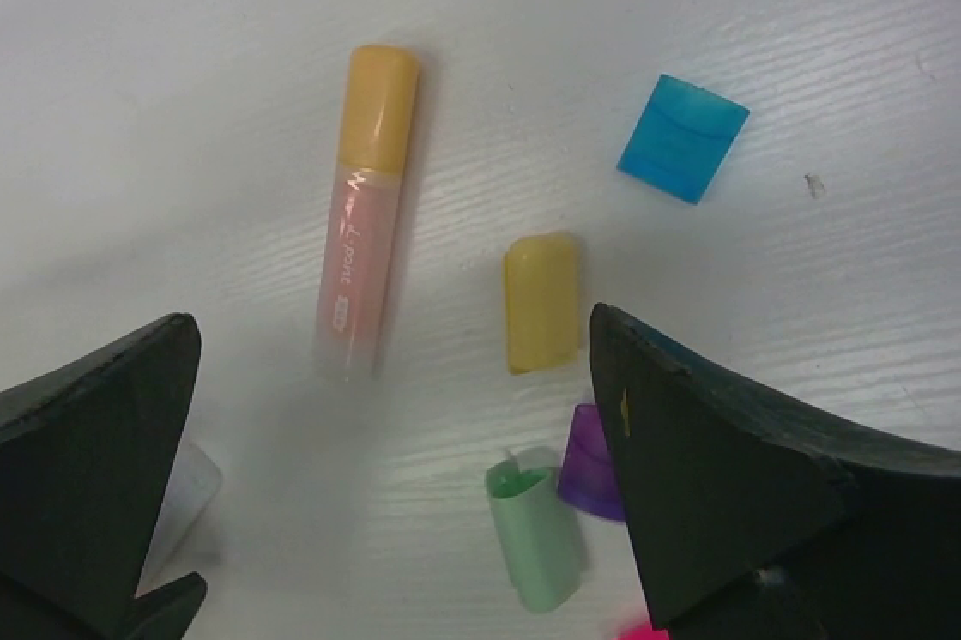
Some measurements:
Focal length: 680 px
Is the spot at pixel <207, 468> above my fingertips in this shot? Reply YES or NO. NO
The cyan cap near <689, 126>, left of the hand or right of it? right
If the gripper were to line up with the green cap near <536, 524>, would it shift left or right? right
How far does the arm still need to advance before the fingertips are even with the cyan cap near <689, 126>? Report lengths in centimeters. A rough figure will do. about 6 cm
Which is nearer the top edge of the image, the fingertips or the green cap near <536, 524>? the fingertips
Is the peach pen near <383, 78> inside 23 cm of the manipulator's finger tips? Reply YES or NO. YES
